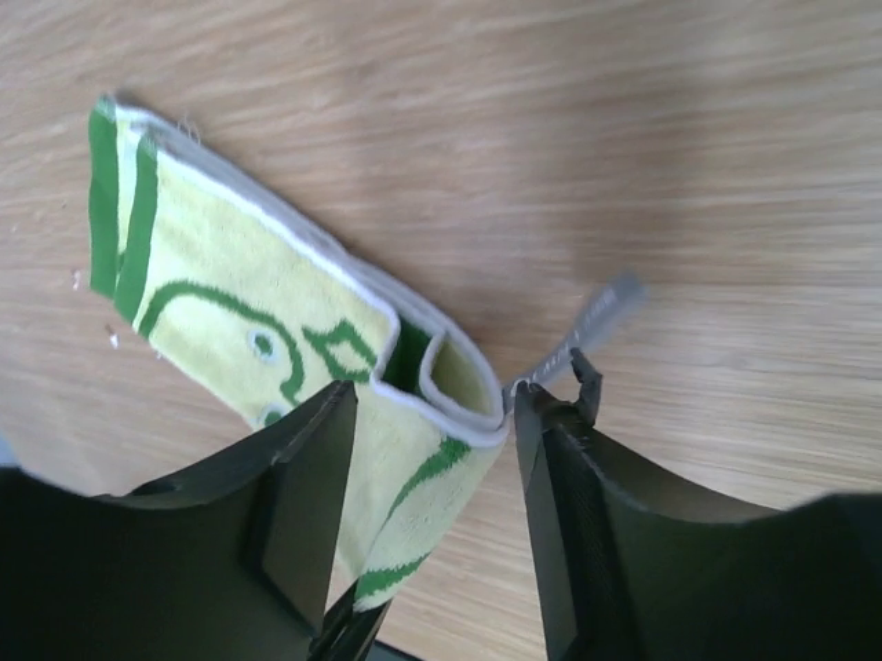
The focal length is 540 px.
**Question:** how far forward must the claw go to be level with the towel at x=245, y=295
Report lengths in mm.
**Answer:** Approx. 85 mm

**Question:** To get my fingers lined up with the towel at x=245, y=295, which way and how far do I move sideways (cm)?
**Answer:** Left by 8.6 cm

